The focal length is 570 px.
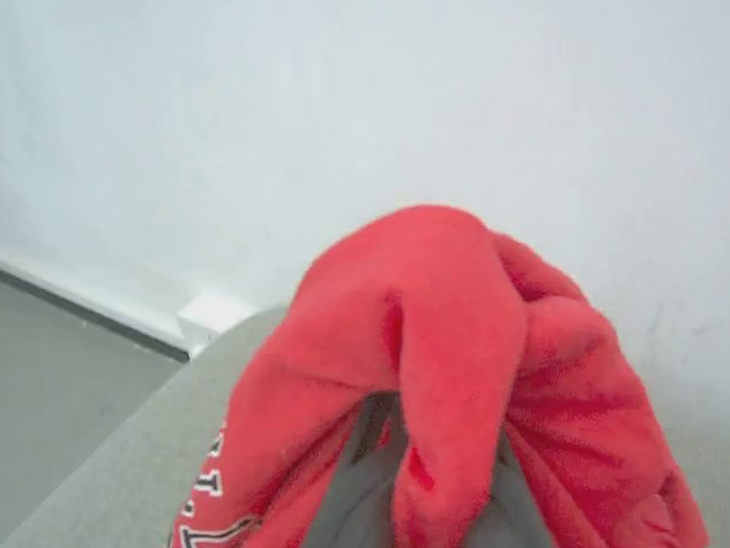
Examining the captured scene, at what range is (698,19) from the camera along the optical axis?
32.6 centimetres

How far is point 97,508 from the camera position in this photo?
340 millimetres

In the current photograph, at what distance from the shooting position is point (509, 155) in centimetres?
44.0

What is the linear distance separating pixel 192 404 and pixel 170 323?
48.7cm

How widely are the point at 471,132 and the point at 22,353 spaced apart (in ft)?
3.07

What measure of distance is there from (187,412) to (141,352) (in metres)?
0.71

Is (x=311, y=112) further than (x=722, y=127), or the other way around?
(x=311, y=112)

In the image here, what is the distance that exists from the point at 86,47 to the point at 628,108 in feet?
1.77

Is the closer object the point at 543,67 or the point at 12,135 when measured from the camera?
the point at 543,67

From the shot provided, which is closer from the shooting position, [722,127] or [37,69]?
[722,127]

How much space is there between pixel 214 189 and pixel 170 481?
0.37 m

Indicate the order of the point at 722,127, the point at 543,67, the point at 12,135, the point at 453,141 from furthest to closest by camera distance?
the point at 12,135 → the point at 453,141 → the point at 543,67 → the point at 722,127

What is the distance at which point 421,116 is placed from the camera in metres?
0.47

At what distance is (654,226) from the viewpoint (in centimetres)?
40.3

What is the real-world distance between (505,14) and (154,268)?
58.1 centimetres

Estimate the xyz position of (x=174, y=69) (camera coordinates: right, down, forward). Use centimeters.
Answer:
(-17.6, -19.1, 58.4)

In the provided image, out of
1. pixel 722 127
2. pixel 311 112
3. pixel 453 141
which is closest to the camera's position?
pixel 722 127

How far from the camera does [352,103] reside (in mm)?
496

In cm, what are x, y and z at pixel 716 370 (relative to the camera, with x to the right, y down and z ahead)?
(29.2, 7.9, 42.9)

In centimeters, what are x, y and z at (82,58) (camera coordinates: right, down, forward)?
(-28.6, -22.0, 64.5)

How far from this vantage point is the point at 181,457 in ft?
1.20

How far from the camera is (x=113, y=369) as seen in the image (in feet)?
3.33

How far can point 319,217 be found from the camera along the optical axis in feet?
1.93
